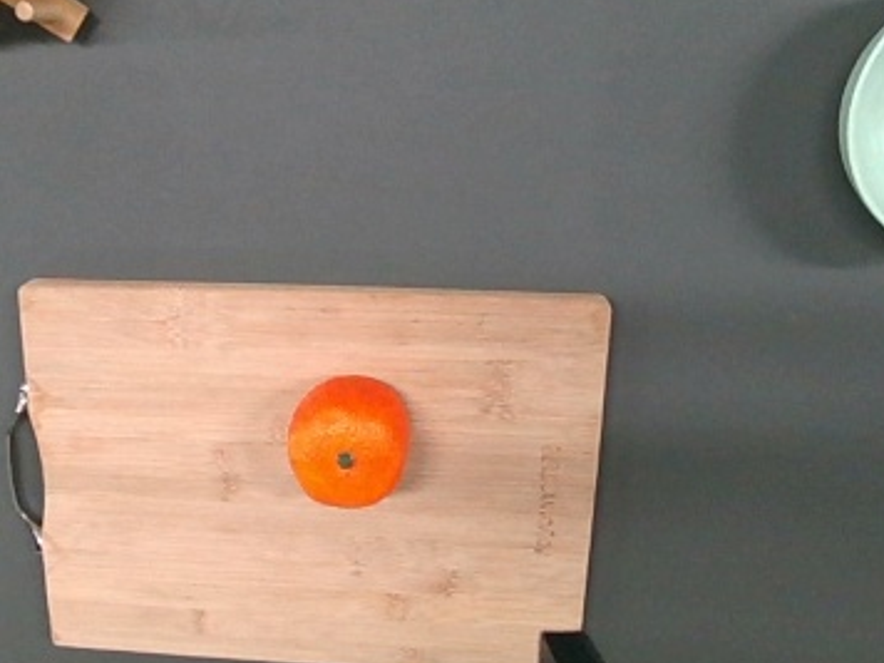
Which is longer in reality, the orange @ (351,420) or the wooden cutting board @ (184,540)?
the wooden cutting board

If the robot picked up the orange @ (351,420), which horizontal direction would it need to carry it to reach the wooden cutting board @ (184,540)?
left

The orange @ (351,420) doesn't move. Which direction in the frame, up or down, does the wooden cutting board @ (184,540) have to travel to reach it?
up

